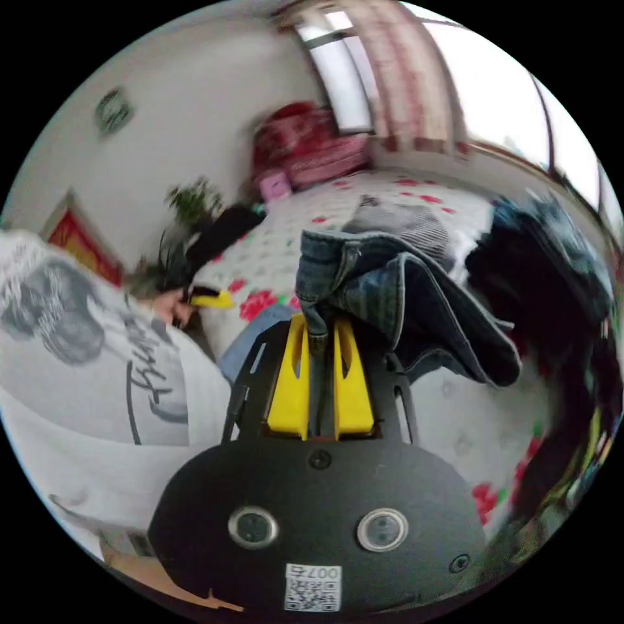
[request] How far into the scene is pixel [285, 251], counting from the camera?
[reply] 790 mm
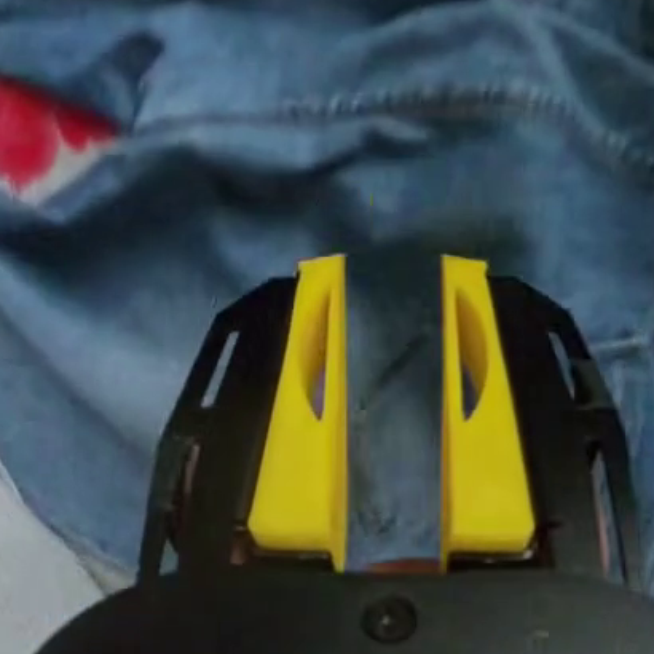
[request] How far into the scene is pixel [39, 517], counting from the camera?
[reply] 265 mm
